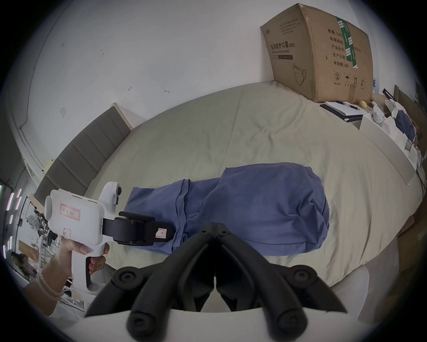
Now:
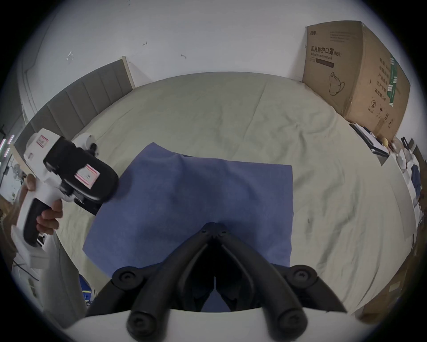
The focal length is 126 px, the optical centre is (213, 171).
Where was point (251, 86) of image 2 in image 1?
[229, 104]
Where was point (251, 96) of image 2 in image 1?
[229, 116]
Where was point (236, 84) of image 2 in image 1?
[216, 106]
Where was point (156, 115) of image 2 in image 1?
[162, 152]
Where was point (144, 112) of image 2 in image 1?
[151, 151]
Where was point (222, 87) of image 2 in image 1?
[206, 113]
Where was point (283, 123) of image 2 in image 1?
[255, 131]
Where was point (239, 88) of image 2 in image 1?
[219, 110]
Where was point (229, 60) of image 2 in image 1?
[206, 83]
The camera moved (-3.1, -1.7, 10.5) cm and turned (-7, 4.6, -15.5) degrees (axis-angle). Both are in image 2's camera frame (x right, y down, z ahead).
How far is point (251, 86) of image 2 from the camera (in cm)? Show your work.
In image 1: (229, 104)
Lens distortion: too large to triangulate
Estimated depth ≈ 44.9 cm
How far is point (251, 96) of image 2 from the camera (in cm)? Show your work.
In image 1: (229, 116)
Lens distortion: too large to triangulate
Estimated depth ≈ 36.3 cm
